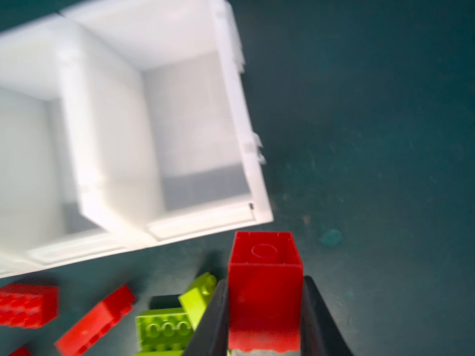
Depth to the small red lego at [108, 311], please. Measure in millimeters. roughly 202 mm
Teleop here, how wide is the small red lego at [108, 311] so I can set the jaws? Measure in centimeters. roughly 2.6 cm
